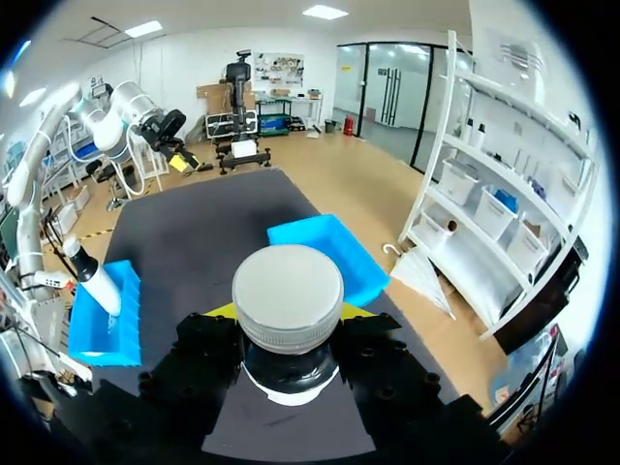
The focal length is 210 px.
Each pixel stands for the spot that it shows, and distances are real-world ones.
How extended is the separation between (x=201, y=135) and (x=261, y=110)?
4.192ft

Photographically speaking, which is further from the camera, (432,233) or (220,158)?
(220,158)

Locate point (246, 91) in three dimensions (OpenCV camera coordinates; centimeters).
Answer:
(-89.9, -233.1, 288.9)

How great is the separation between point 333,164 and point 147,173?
2673mm

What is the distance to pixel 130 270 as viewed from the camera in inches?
12.72

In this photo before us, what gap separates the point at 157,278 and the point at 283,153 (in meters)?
2.841

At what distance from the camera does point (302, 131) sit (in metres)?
4.001

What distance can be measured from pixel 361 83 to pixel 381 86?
0.552 metres

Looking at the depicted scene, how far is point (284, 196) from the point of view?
68.3 centimetres

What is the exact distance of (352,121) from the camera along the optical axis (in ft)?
12.562

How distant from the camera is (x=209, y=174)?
2389 millimetres

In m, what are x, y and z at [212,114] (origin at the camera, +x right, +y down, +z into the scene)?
(-1.600, -2.084, 3.157)

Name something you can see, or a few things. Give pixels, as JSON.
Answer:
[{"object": "cap", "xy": [288, 295]}]

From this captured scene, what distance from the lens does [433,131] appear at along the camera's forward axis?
7.859 feet

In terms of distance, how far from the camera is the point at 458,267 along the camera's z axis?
117.0cm

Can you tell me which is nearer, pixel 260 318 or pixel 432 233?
pixel 260 318

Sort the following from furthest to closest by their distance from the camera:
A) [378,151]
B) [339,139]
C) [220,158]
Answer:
[339,139], [378,151], [220,158]

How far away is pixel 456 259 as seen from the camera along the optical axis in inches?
48.49
